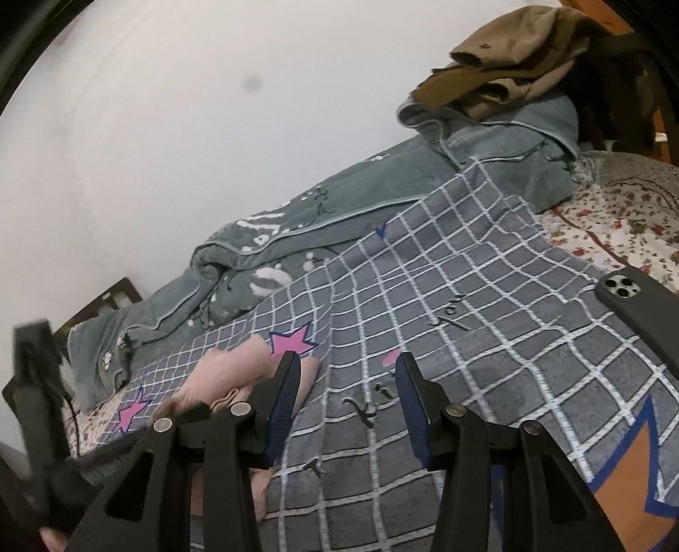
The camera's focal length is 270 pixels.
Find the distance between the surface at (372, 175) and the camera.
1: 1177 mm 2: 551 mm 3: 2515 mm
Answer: 2
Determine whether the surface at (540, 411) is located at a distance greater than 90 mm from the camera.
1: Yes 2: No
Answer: 1
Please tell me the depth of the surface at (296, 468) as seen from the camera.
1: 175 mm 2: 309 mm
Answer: 1
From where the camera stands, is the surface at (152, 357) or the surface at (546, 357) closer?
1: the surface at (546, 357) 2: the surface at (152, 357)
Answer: 1
